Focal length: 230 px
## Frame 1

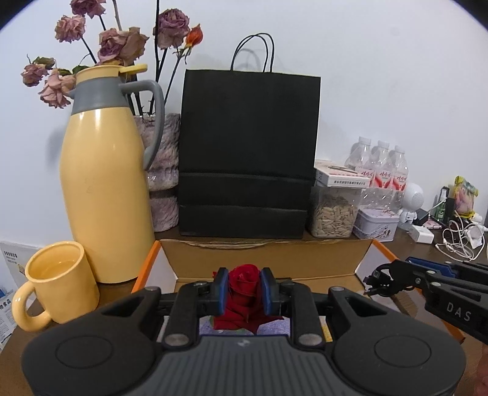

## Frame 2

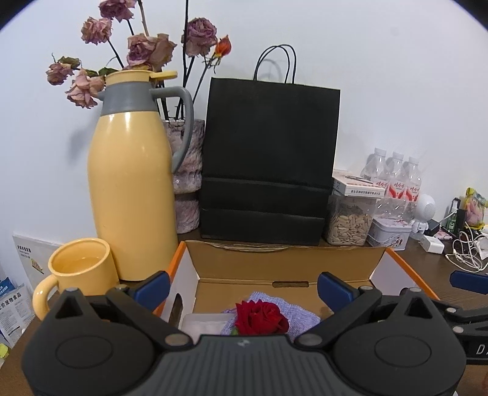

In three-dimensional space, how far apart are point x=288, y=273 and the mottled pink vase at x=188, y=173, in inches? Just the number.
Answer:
10.5
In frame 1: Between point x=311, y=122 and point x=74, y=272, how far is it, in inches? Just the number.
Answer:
17.1
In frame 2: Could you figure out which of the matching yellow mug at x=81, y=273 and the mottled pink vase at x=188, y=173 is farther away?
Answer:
mottled pink vase
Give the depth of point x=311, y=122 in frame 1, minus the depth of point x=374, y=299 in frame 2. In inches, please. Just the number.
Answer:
11.5
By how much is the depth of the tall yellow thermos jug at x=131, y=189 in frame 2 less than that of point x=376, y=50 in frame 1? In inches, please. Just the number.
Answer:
4.6
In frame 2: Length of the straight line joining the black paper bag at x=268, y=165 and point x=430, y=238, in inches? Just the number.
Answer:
19.4
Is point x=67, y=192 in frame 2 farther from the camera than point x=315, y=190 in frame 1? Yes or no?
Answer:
Yes
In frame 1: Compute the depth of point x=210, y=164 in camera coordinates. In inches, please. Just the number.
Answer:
16.1
